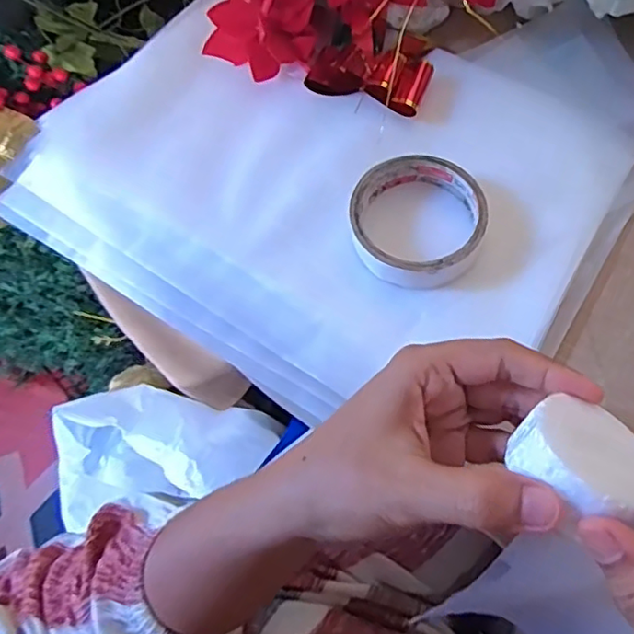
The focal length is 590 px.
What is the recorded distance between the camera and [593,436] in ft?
0.689

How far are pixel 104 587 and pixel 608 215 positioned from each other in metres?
0.348

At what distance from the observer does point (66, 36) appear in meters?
0.787

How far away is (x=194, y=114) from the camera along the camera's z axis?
434mm

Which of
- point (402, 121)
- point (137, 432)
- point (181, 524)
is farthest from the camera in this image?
point (137, 432)

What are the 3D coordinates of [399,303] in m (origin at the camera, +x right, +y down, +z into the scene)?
(0.054, -0.010, 0.361)

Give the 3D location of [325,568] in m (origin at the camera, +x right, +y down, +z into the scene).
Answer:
(0.012, 0.168, 0.435)

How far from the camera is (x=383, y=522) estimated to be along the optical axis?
22.0 cm

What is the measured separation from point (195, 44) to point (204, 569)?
1.176 feet

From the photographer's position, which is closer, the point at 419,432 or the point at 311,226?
the point at 419,432

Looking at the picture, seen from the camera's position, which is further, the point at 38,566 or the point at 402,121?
the point at 402,121

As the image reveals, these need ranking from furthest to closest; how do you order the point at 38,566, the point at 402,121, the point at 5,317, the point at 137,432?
the point at 5,317 → the point at 137,432 → the point at 402,121 → the point at 38,566

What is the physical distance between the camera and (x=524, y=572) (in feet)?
0.871

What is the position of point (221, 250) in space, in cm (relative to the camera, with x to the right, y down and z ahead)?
(-5.6, -4.5, 39.1)

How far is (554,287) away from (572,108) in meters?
0.153

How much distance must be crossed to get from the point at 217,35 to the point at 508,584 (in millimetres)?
410

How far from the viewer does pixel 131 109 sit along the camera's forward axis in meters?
0.437

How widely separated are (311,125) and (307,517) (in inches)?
11.21

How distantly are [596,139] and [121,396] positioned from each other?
0.612m

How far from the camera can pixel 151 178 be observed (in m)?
0.414

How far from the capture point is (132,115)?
0.435 meters

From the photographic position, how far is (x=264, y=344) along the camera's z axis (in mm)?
367
